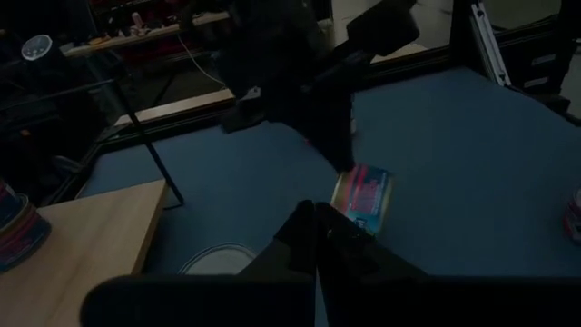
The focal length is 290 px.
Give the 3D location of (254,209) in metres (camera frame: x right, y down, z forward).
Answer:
(-0.047, 0.054, 0.368)

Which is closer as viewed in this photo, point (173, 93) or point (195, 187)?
point (195, 187)

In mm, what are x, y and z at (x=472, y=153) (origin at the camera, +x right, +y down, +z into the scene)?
(225, -15, 365)

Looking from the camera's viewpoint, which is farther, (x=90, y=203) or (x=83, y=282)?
(x=90, y=203)

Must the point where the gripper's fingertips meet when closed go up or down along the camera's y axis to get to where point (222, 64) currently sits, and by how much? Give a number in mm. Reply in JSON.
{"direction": "up", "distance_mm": 89}

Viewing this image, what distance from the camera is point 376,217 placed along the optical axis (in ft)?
0.787

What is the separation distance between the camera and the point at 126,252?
0.293 metres

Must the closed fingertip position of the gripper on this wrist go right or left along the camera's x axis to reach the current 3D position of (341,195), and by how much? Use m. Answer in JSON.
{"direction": "right", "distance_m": 0.032}

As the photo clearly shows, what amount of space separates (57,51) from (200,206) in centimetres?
122.1

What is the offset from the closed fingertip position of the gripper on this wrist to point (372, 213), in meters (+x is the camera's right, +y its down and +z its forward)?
(0.056, 0.019, 0.131)

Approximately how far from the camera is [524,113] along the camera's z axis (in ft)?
1.329

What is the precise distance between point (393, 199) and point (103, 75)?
3.707 metres

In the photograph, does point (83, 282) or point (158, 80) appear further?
point (158, 80)

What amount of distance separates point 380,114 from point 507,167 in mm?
198

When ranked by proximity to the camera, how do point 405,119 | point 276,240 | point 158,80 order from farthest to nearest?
point 158,80
point 405,119
point 276,240

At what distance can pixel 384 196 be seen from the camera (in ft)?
0.805

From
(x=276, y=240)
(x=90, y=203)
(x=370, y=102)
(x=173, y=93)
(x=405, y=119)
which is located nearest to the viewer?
(x=276, y=240)

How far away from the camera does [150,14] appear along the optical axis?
8.509ft

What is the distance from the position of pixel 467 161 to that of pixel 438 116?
112 millimetres

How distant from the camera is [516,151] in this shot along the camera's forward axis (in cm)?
35.3

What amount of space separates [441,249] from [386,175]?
0.310 feet

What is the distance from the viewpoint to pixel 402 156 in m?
0.388

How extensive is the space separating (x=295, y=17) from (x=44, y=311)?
0.329 m

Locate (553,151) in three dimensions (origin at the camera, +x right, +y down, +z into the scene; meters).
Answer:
(0.305, -0.017, 0.340)

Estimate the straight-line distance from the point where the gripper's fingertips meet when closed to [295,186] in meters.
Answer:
0.276

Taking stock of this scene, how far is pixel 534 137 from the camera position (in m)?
0.364

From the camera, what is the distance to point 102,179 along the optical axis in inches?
19.62
